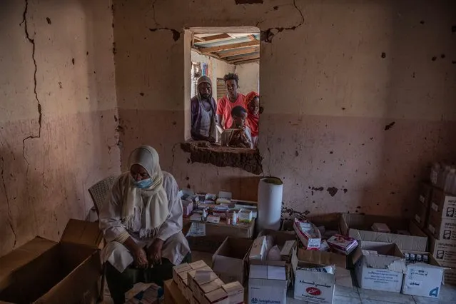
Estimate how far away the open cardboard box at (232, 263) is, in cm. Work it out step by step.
Opposite edges: (235, 237), (226, 282)
True size ~ 32.2 cm
Size in the image = sqrt((235 - 226)**2 + (282 - 237)**2) = 46 px
Focal length ~ 330 px
Depth = focal length * true size / size in the image = 330 * 32.2 / 46 = 231.0 cm
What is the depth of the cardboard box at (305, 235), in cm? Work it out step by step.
Opposite edges: (296, 217), (316, 249)
True size ~ 30.0 cm
Size in the image = sqrt((316 - 296)**2 + (249 - 217)**2) = 38 px
Depth = focal length * true size / size in the image = 330 * 30.0 / 38 = 260.5 cm
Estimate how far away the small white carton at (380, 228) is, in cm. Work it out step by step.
Opposite edges: (371, 227), (390, 229)
True size ~ 16.1 cm
Size in the image = sqrt((390 - 371)**2 + (229 - 227)**2) = 19 px
Depth = focal length * true size / size in the image = 330 * 16.1 / 19 = 279.6 cm
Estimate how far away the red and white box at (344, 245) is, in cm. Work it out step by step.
Opposite edges: (328, 238), (354, 249)
True size ~ 21.6 cm
Size in the image = sqrt((354 - 328)**2 + (249 - 238)**2) = 28 px
Depth = focal length * true size / size in the image = 330 * 21.6 / 28 = 254.6 cm
